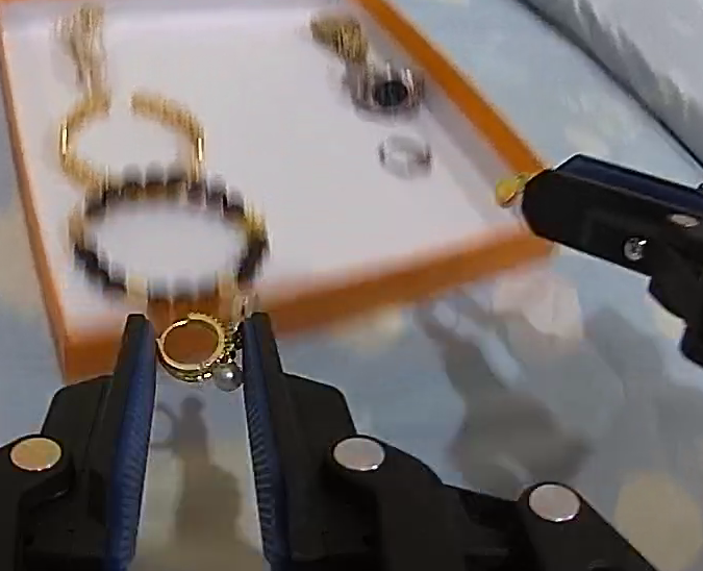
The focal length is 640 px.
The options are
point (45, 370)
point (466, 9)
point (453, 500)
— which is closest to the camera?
point (453, 500)

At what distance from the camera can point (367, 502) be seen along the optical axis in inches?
2.97

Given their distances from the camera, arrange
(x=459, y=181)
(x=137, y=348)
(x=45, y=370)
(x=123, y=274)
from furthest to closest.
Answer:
(x=459, y=181) → (x=123, y=274) → (x=45, y=370) → (x=137, y=348)

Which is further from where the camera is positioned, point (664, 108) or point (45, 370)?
point (664, 108)

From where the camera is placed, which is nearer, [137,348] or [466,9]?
[137,348]

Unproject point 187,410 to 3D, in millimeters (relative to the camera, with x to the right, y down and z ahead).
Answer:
(-48, 39, 188)

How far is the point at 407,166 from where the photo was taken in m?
0.29

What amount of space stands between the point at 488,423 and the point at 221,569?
4.07 inches

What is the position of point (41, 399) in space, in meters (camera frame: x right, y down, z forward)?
(-0.090, 0.037, 0.174)

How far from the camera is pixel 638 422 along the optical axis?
24.1cm

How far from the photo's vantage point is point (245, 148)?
0.875 ft

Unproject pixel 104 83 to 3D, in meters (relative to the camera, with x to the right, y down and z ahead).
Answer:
(-0.110, -0.090, 0.262)

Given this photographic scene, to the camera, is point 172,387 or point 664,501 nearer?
point 172,387

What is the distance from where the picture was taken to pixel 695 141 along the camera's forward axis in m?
0.38

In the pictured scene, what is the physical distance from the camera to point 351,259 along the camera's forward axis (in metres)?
0.25

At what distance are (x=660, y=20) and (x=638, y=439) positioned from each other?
35.8 cm

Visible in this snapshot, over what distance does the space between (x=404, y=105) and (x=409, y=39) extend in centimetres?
4.2

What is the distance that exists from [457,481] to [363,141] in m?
0.16

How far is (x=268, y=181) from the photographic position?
259mm

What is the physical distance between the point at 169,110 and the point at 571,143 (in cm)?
22.5

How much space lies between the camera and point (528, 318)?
10.06 inches

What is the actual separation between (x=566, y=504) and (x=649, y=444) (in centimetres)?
19.4

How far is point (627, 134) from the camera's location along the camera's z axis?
37.7 centimetres
